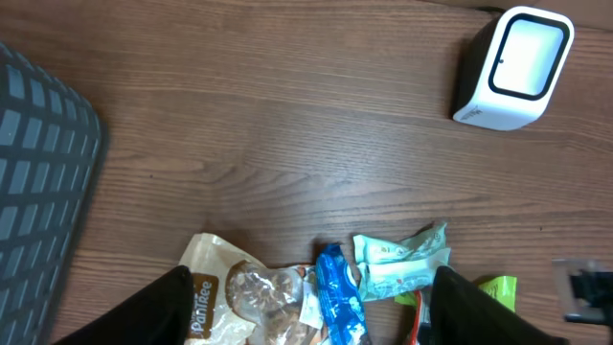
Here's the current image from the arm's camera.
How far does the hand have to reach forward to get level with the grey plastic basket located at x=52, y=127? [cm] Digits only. 19.0
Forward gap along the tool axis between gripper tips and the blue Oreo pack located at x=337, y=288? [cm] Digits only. 18.6
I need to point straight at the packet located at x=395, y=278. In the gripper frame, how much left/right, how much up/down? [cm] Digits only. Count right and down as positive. +10.2, +19.6
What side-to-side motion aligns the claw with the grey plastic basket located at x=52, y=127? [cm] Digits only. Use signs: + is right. -22.5
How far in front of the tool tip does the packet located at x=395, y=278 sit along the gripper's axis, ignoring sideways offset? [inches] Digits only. 7.9
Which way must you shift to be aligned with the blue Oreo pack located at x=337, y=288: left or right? right
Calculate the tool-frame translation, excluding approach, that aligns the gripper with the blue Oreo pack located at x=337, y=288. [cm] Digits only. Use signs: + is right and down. +3.4, +19.8
